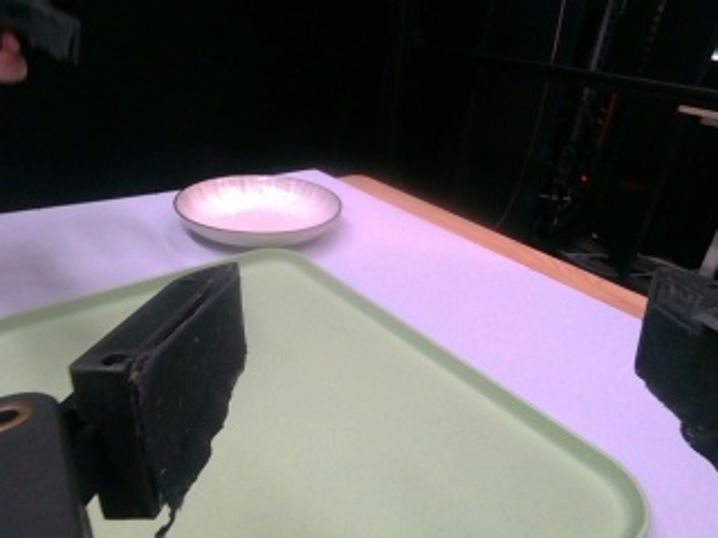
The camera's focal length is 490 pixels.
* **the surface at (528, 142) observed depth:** 161 cm
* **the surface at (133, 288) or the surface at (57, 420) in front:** The surface at (57, 420)
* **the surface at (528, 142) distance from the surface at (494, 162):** 17 cm
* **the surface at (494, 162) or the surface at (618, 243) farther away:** The surface at (618, 243)
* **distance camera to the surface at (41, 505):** 5 cm
